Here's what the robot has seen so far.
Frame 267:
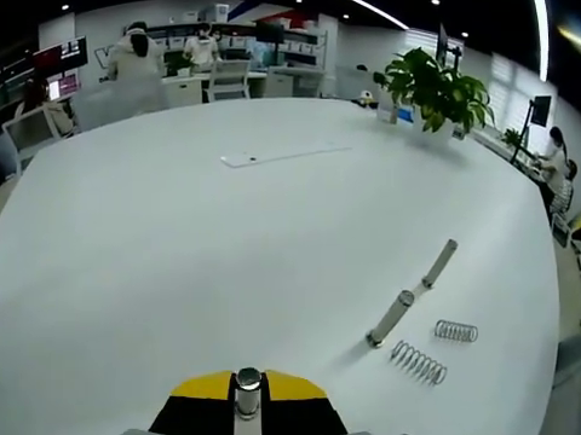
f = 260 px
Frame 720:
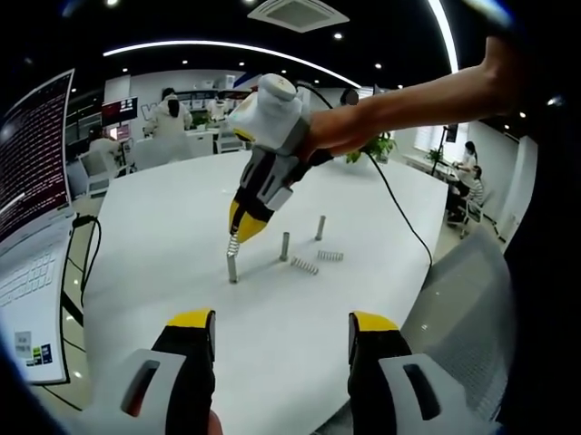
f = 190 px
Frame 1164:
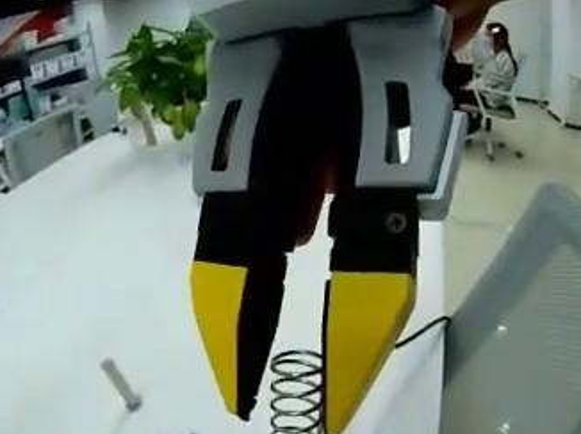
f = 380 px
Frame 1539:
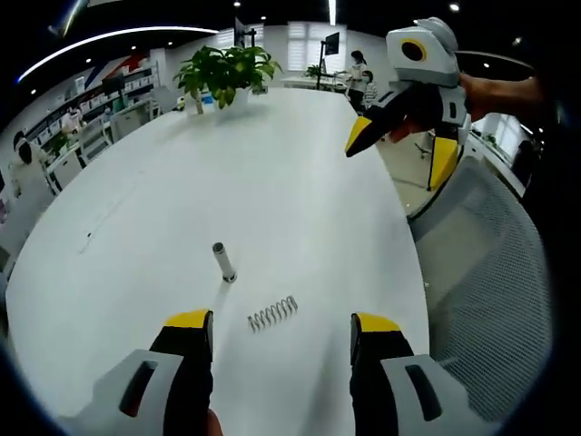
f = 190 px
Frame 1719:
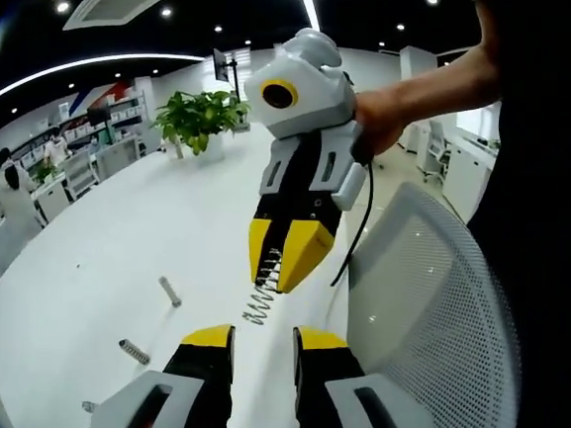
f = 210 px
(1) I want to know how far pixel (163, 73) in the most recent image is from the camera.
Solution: 493.7 cm
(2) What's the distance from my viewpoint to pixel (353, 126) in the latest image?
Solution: 14.3 cm
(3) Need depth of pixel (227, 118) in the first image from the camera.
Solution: 70.6 cm
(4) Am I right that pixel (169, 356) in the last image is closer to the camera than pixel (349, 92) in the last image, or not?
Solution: Nope
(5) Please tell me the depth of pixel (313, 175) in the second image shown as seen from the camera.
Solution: 83.8 cm
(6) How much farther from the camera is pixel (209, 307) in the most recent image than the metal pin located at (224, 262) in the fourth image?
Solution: 8.6 cm
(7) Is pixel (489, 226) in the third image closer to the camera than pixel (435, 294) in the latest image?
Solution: Nope
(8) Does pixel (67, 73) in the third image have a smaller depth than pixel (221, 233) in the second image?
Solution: Nope
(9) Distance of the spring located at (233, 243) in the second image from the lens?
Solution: 26.1 cm
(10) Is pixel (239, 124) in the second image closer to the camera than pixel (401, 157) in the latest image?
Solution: Yep
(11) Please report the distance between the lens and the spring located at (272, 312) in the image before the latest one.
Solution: 18.3 cm
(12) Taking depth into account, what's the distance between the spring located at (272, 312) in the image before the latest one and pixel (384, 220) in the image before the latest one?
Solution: 22.3 cm
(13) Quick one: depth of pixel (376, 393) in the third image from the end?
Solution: 26.8 cm
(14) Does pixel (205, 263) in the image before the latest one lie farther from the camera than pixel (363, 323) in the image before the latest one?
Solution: Yep
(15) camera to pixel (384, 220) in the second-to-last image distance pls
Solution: 28.3 cm
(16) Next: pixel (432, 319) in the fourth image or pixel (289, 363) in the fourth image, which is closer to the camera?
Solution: Pixel (289, 363) in the fourth image
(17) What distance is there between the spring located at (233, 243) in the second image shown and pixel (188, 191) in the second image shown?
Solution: 44.7 cm
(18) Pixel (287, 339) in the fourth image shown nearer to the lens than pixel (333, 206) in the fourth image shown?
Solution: Yep
